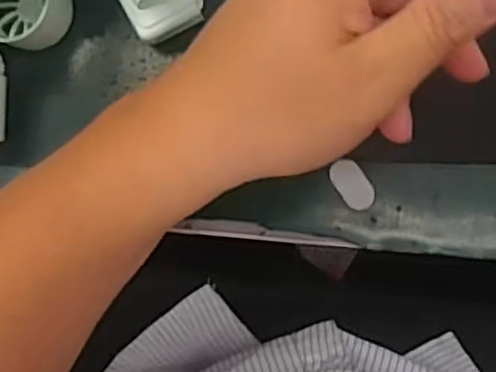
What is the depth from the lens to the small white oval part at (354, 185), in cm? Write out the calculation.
Edge pixels: (336, 161), (369, 209)
Physical size across the view: about 2.7 cm
Apparent size = sqrt((369 - 336)^2 + (209 - 161)^2) = 58 px
Focal length: about 710 px
Distance = focal length * physical size / apparent size = 710 * 2.7 / 58 = 33.1 cm
